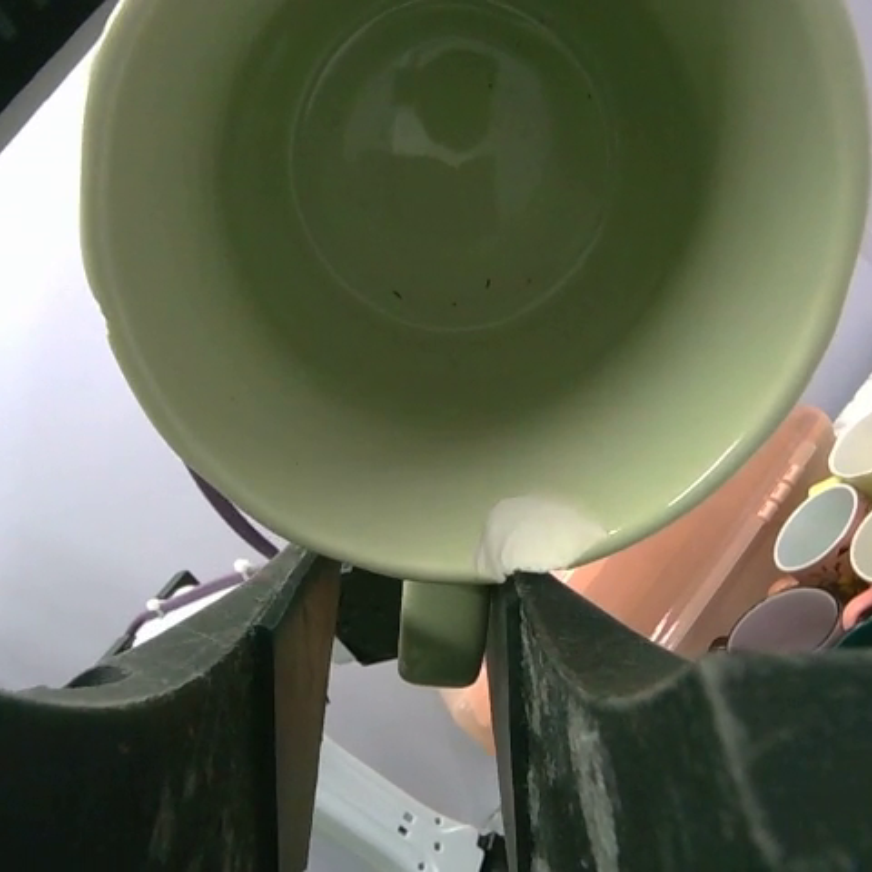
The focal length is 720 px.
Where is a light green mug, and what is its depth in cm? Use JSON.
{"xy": [467, 280], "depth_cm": 15.8}
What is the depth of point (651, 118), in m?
0.133
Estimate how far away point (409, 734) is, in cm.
83.4
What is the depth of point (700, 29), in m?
0.109
